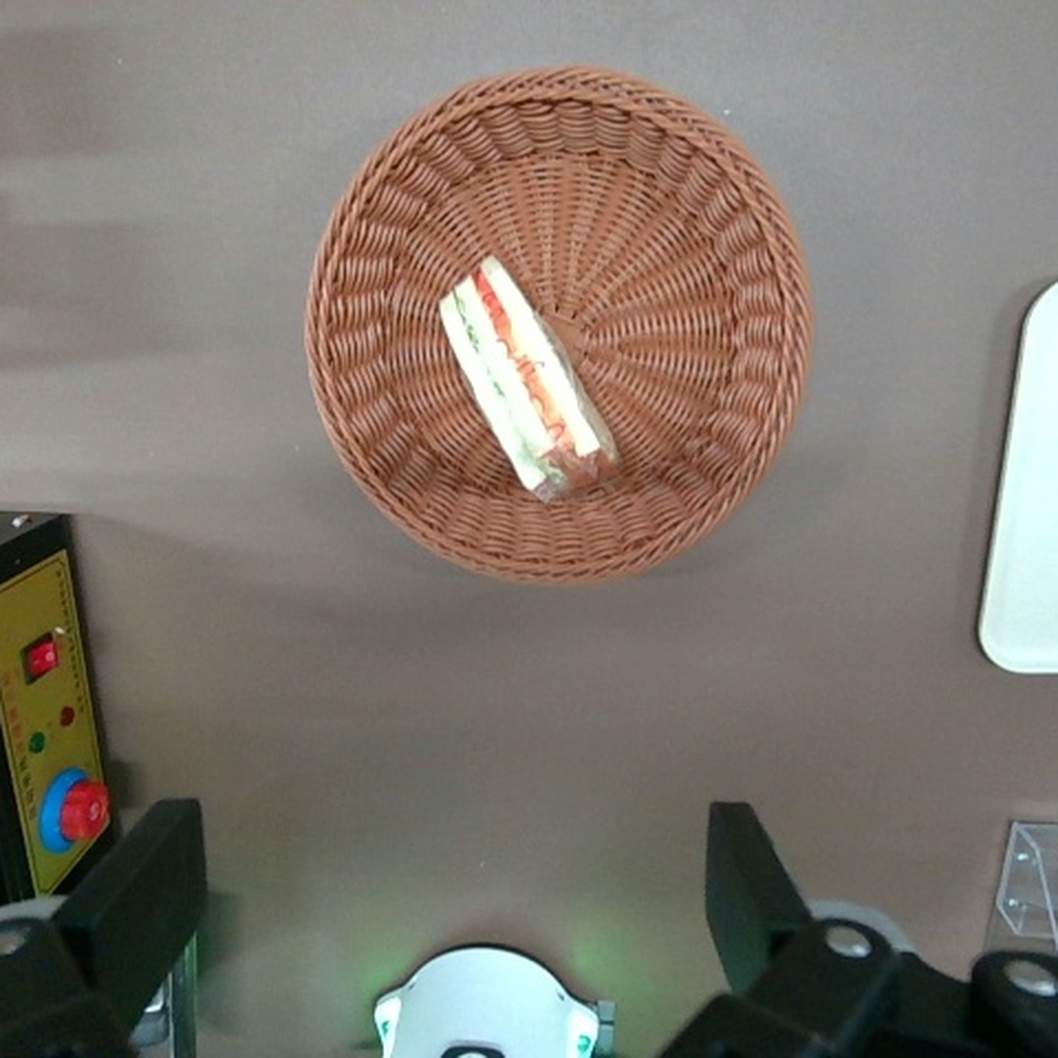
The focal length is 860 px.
what depth is the basket at
(in cm) A rough figure will do. 52
What width must the gripper clear to close on the sandwich? (in cm) A rough figure will do. 5
Verify: width of the basket > 20 centimetres? Yes or no? Yes
